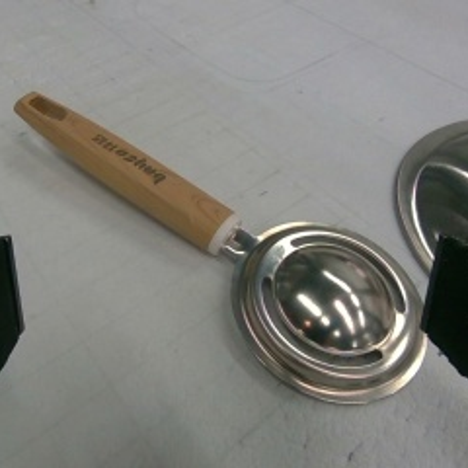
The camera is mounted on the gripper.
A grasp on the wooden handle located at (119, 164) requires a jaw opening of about 2.0 cm.
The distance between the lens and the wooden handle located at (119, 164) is 17.8 cm.
